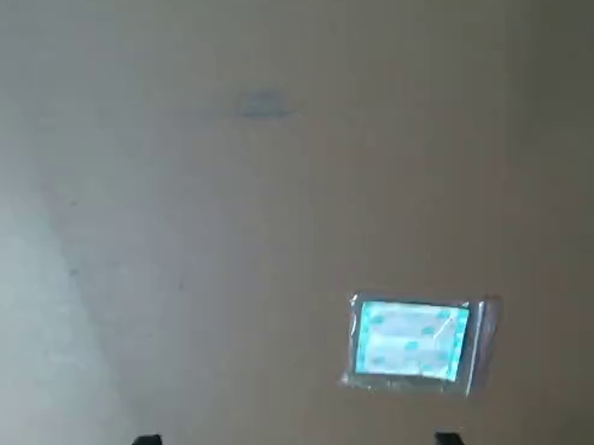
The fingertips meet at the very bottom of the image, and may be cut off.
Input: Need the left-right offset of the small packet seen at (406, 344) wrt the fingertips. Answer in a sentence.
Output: To line the gripper up with the small packet seen at (406, 344), it needs to move 7.5 centimetres right.
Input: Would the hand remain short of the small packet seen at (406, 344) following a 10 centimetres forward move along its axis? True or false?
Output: true
